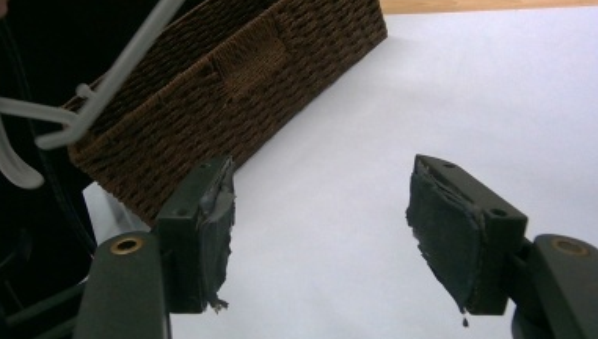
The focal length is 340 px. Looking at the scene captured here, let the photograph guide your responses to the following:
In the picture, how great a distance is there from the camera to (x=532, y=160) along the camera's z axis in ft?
0.781

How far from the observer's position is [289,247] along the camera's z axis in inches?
11.01

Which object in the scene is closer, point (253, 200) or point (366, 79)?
point (253, 200)

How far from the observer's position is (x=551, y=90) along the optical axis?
0.271 metres

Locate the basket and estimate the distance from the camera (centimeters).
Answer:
[259,68], 35.3 centimeters

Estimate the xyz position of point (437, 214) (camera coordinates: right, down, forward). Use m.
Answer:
(0.036, 0.012, 0.090)

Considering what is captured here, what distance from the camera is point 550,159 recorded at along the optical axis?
0.764ft

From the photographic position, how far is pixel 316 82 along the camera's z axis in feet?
1.322

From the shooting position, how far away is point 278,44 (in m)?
0.357

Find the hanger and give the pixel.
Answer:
(118, 74)

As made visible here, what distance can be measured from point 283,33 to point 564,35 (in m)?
0.261

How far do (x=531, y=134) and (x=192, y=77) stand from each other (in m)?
0.286

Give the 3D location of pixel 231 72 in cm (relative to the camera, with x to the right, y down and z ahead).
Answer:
(-6.7, -9.6, 33.7)

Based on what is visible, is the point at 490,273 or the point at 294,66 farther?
the point at 294,66

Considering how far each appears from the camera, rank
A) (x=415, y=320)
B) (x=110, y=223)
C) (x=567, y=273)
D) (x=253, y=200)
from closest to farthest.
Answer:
(x=567, y=273) → (x=415, y=320) → (x=253, y=200) → (x=110, y=223)

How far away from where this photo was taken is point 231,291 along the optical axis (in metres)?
0.274

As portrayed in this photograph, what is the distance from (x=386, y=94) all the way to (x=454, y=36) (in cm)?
10.8

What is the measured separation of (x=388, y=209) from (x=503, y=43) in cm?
21.7

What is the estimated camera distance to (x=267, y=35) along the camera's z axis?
13.58 inches
